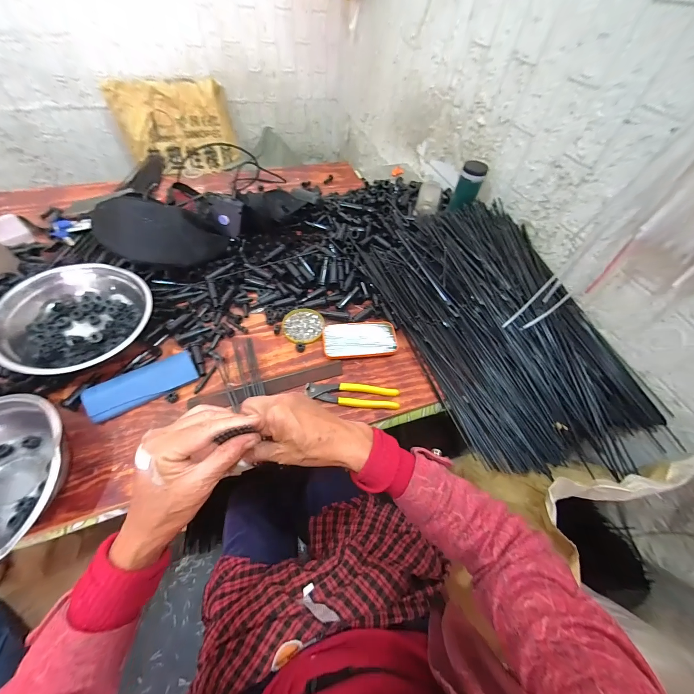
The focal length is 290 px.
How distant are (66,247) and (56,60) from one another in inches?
47.36

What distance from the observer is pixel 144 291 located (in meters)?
0.53

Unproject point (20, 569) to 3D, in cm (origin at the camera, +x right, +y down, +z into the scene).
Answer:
(-70.7, 48.2, 63.4)

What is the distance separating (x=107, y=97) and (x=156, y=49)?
292 millimetres

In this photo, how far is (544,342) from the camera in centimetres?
56.1

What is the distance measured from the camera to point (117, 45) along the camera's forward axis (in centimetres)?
120.2

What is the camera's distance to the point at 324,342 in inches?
22.75

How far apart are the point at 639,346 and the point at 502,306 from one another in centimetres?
24.5

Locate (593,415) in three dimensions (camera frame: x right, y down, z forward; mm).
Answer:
(428, 118, 508)

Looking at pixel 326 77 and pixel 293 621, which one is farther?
pixel 326 77

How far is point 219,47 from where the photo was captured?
128.6cm

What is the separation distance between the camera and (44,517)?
39.2 cm

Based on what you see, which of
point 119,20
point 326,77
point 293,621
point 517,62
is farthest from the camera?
point 326,77

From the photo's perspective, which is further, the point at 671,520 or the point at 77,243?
the point at 77,243

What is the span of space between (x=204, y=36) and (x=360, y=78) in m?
0.68

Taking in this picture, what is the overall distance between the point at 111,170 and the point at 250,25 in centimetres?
97.7

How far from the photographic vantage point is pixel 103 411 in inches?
18.33

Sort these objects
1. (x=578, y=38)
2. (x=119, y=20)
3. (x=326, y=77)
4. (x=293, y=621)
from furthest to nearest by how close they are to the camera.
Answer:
1. (x=326, y=77)
2. (x=119, y=20)
3. (x=578, y=38)
4. (x=293, y=621)

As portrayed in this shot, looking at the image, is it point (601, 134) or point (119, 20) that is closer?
point (601, 134)

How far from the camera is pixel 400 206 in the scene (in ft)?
2.72

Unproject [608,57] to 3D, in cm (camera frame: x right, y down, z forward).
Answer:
(42.6, -47.2, 47.7)

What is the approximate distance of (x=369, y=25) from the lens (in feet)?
3.74

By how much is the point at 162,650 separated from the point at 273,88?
7.438ft
